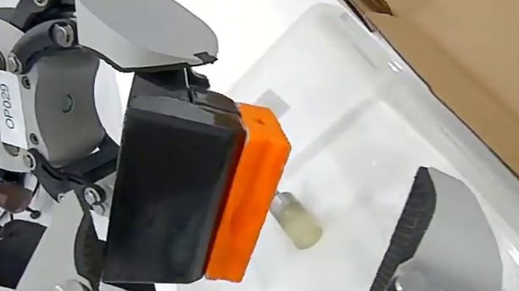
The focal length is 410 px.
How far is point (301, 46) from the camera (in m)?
0.303
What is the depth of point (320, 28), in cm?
28.8
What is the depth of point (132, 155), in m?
0.115
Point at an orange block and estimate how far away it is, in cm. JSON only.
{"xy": [249, 187], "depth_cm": 12.6}
